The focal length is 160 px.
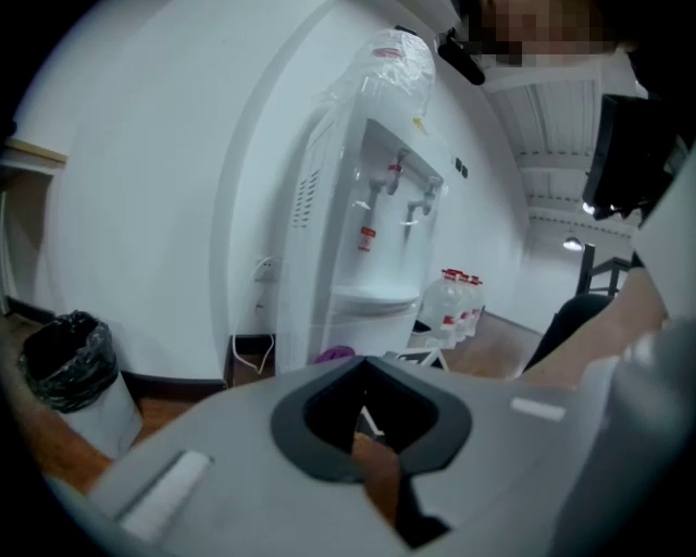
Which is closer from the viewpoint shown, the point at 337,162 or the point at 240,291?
the point at 337,162

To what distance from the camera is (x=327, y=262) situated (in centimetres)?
22.6

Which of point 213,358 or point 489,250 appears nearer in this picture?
point 213,358

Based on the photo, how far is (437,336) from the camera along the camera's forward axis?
2.939 ft

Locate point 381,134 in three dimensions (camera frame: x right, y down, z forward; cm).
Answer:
(4.2, -23.2, 21.8)

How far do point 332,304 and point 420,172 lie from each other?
32.2 centimetres

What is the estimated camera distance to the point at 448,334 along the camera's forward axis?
34.79 inches

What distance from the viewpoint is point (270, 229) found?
516 mm

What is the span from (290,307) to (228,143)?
0.381 metres

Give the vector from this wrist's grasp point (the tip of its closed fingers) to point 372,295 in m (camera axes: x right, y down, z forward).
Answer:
(0.020, -0.019, 0.161)

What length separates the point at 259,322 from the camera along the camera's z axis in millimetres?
562

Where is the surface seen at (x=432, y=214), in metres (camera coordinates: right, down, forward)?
(0.182, -0.143, 0.355)

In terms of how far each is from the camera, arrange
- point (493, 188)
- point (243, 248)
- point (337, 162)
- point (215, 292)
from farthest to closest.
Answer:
1. point (493, 188)
2. point (243, 248)
3. point (215, 292)
4. point (337, 162)

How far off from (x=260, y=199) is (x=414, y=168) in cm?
48.1

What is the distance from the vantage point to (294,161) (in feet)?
1.622

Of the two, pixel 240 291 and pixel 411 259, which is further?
pixel 240 291

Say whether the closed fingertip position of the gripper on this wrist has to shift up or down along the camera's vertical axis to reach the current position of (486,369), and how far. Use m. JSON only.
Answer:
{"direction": "down", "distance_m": 0.533}

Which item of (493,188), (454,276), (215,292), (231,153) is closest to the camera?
(231,153)

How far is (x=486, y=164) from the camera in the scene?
49.93 inches

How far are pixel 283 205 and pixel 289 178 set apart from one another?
97 millimetres

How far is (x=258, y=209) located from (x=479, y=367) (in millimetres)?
1369

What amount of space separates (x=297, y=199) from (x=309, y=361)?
0.353 meters

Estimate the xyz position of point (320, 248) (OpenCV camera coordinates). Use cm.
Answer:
(-4.8, -3.6, 21.7)

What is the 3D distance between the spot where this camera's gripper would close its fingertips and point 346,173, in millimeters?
219

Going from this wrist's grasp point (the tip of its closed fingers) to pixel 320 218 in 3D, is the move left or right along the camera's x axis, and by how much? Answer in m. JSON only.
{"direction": "left", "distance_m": 0.059}

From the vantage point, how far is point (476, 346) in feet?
3.346

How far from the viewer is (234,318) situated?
20.19 inches
